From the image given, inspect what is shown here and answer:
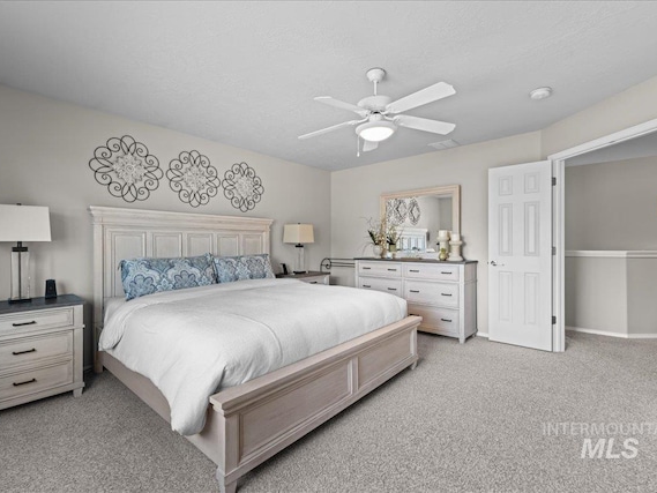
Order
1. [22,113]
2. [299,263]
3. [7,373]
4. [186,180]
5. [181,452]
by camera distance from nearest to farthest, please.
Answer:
[181,452]
[7,373]
[22,113]
[186,180]
[299,263]

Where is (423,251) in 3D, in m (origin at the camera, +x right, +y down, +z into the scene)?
(1.37, 0.07, 4.87)

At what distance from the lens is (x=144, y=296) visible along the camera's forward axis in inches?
109

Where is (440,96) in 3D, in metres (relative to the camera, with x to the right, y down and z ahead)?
(0.70, -0.94, 2.11)

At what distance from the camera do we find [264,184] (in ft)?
15.7

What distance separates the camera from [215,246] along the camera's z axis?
13.2 feet

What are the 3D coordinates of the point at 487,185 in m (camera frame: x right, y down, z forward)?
(2.01, -0.78, 4.28)

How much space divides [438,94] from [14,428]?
11.5 feet

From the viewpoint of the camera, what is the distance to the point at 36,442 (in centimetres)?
195

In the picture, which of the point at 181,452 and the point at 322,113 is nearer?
the point at 181,452

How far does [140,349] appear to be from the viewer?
2066 mm

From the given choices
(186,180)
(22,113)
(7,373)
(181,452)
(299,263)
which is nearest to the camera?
(181,452)

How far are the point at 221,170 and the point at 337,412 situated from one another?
10.6 feet

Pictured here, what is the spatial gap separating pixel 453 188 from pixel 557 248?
1.43m

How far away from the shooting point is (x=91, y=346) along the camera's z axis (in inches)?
120

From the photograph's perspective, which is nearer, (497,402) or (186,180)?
(497,402)

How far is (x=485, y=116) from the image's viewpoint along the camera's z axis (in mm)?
3447

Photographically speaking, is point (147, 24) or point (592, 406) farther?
point (592, 406)

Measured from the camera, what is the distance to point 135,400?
2.50m

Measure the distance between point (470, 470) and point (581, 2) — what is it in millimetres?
2582

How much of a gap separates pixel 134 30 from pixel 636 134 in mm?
3771

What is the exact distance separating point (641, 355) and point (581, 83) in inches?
115

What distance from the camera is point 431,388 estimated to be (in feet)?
9.11
